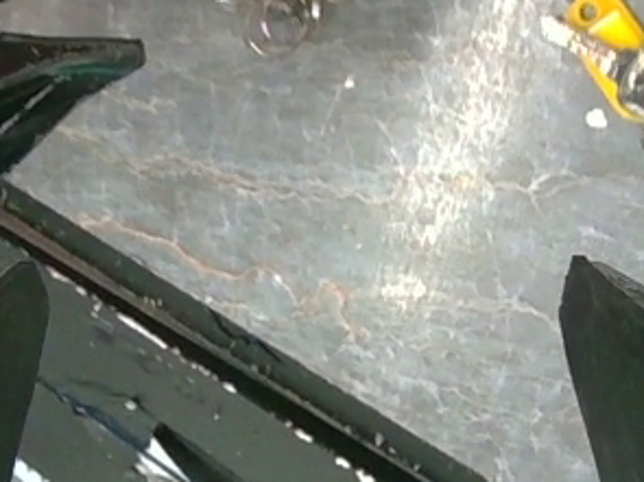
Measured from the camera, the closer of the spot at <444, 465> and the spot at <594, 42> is the spot at <594, 42>.
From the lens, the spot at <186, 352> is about 45 centimeters away.
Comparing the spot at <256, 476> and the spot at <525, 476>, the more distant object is the spot at <256, 476>.
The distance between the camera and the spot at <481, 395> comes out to 37 centimeters.
